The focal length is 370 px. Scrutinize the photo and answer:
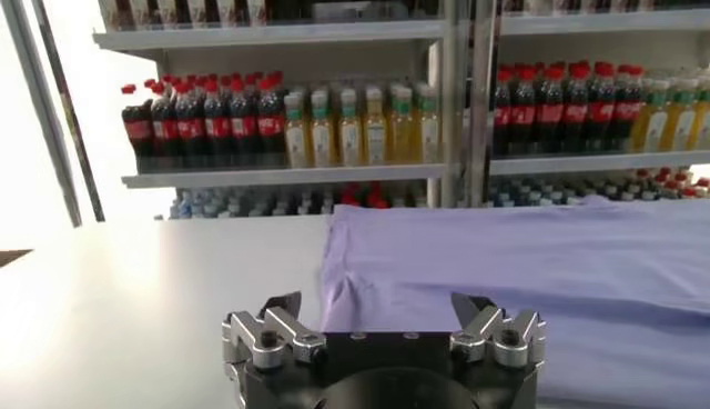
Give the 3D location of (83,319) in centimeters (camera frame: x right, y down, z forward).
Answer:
(-22.6, 9.0, 30.2)

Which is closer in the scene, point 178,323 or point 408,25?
point 178,323

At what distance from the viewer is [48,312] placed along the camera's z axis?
1.020 feet

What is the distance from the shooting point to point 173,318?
0.982 ft

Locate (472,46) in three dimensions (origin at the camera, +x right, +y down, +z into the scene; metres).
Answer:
(0.271, -0.379, 0.844)

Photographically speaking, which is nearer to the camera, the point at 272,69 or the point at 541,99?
the point at 541,99

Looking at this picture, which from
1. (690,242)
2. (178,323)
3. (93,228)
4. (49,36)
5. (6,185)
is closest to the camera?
(178,323)

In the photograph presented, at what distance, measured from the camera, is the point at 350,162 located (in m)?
1.014

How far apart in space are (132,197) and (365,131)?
4.143ft

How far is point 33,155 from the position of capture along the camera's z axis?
165.3cm

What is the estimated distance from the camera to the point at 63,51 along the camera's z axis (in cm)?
150.6

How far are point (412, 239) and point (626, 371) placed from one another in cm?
22.5

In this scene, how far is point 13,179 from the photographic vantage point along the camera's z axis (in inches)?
66.60

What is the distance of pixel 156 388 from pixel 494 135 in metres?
0.974

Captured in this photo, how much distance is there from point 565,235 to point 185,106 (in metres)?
0.922

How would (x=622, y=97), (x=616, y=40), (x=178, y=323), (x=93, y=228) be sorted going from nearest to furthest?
(x=178, y=323), (x=93, y=228), (x=622, y=97), (x=616, y=40)

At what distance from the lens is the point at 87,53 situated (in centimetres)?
147.1

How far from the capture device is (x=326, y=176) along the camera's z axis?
3.282 feet

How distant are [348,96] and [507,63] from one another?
63.9 cm

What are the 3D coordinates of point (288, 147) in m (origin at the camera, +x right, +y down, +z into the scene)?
(-0.180, -0.172, 0.999)

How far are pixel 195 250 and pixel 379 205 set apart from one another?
703 mm

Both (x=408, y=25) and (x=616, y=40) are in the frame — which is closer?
(x=408, y=25)

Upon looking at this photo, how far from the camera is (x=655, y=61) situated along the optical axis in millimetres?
1283
